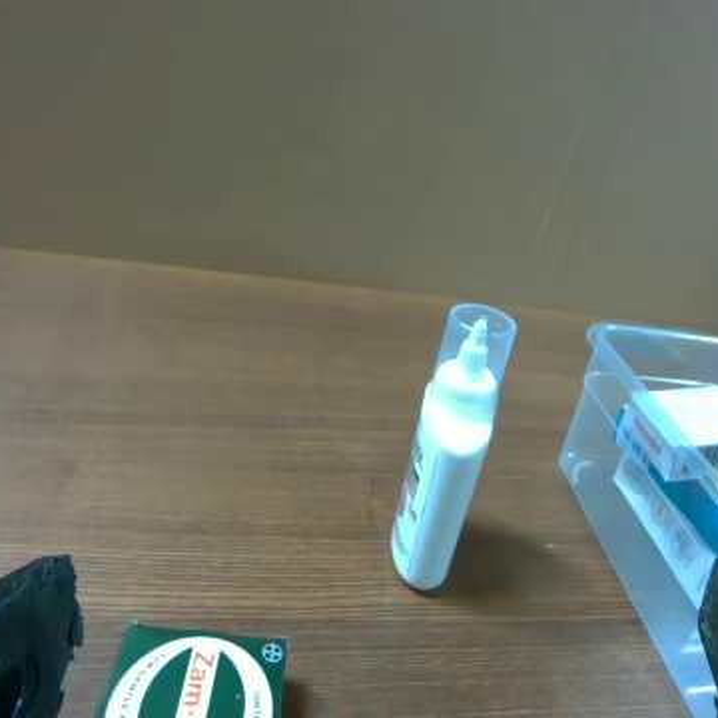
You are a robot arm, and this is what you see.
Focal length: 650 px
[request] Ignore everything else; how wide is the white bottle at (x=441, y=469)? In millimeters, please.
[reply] Approximately 32 millimeters.
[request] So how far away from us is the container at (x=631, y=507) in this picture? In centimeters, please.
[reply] It's about 34.6 centimeters away.
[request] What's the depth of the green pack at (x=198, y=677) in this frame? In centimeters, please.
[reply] It's about 22.8 centimeters away.
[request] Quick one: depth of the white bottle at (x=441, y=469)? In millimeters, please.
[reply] Depth: 276 millimeters.
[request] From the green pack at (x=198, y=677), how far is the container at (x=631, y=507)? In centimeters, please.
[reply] roughly 23.2 centimeters
